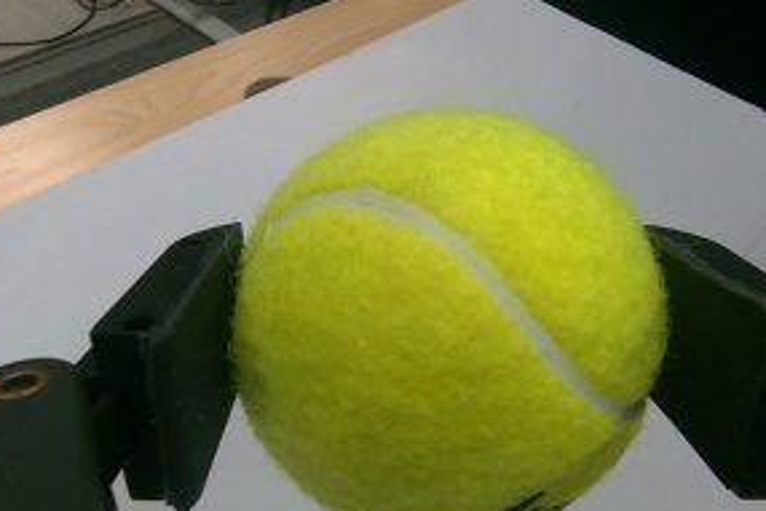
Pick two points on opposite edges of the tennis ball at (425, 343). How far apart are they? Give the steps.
Real size ≈ 6.7 cm
Edges: (288, 469), (604, 180)
Size in the image = √((604 - 288)² + (469 - 180)²) = 428 px
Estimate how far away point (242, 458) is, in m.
0.231
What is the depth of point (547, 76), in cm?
43.9
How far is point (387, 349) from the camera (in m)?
0.077
